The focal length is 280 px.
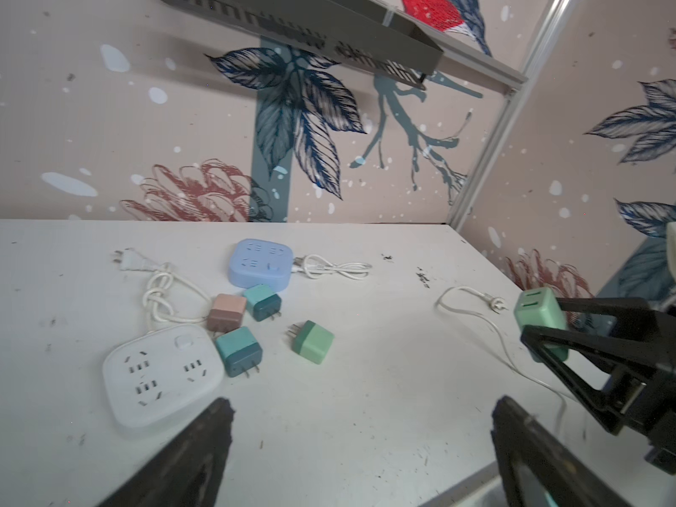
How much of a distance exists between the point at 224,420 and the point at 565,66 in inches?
35.80

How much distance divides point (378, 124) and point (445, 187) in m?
0.323

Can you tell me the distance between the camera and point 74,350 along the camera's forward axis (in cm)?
34.5

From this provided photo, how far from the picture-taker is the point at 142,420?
28.0cm

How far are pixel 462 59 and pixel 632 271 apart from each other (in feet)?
1.803

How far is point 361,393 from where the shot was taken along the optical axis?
0.382m

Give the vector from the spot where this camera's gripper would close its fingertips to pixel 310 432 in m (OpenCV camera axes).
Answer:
(-0.037, 0.141, 0.237)

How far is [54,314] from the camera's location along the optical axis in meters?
0.373

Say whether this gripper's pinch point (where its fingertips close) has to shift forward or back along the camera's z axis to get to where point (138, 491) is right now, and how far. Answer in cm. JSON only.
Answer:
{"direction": "back", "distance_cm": 3.0}

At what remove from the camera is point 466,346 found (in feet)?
1.627

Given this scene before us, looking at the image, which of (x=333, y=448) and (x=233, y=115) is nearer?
(x=333, y=448)

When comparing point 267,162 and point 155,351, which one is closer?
point 155,351

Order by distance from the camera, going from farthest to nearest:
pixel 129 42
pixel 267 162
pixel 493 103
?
1. pixel 493 103
2. pixel 267 162
3. pixel 129 42

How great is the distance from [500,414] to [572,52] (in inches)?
34.15

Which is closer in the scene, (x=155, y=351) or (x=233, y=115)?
(x=155, y=351)

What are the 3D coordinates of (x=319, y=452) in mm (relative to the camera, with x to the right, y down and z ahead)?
(-19, 203, 318)

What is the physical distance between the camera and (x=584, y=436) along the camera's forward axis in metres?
0.406

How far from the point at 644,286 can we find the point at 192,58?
3.019 feet

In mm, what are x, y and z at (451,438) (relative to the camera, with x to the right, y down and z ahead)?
(148, 222, 360)

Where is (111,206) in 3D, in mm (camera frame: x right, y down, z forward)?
(-401, -79, 541)

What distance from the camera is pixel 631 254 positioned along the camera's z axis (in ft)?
1.762

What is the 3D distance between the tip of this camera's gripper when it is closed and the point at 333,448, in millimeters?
276

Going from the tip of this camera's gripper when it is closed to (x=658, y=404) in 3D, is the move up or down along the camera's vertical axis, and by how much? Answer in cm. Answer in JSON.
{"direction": "down", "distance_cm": 4.0}

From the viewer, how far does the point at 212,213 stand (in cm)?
62.0

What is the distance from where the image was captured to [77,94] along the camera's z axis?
0.446 m

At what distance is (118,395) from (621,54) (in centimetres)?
96.4

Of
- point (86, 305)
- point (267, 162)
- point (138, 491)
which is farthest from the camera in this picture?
point (267, 162)
